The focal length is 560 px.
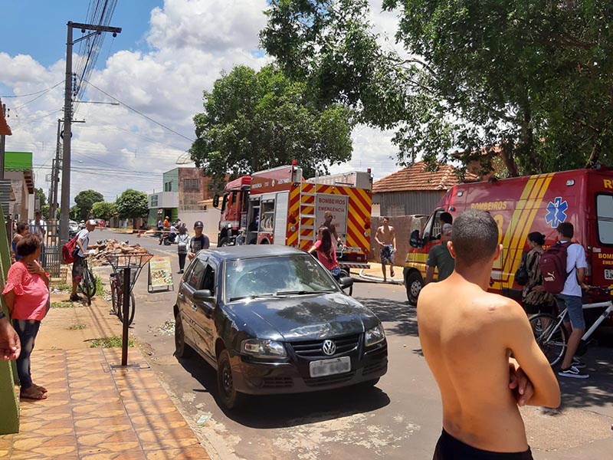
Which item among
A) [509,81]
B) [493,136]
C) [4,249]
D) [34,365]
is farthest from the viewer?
[493,136]

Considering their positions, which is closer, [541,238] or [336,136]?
[541,238]

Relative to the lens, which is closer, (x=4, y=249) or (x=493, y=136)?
(x=4, y=249)

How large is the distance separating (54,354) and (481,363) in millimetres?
7094

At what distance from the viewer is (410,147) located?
40.9ft

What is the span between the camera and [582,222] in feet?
25.7

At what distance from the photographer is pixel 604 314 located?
272 inches

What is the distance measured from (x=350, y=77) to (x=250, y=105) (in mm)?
21311

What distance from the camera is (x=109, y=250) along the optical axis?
2431 cm

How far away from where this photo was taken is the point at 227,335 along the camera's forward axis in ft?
18.6

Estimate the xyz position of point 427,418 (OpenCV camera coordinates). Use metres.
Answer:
(1.15, 1.79, 5.31)

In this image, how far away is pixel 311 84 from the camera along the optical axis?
11805 millimetres

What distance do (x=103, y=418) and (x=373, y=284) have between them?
11.9 metres

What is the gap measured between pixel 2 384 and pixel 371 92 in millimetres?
8395

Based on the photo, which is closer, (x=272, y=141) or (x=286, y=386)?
(x=286, y=386)

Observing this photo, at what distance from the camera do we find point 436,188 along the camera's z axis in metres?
22.9

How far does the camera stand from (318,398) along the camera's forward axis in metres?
5.93

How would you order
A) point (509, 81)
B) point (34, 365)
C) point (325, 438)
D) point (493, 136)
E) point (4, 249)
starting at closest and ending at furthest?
point (325, 438)
point (4, 249)
point (34, 365)
point (509, 81)
point (493, 136)

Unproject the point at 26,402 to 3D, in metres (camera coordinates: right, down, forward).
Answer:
(-2.80, 1.73, 5.58)

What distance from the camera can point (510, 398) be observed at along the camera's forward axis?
81.4 inches

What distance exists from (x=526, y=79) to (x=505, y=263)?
2925 mm

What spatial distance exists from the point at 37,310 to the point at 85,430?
4.53 ft

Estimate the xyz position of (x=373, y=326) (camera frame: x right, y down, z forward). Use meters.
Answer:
(0.70, 1.00, 5.81)
